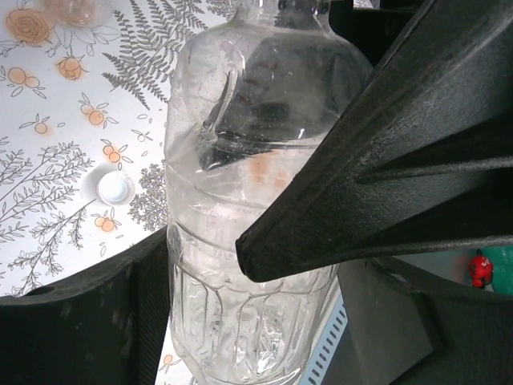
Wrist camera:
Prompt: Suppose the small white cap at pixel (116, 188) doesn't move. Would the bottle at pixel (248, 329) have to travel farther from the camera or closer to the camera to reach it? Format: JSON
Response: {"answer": "farther"}

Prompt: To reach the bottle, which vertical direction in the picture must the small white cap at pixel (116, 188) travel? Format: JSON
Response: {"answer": "down"}

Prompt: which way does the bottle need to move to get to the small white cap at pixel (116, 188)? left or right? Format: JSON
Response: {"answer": "left"}

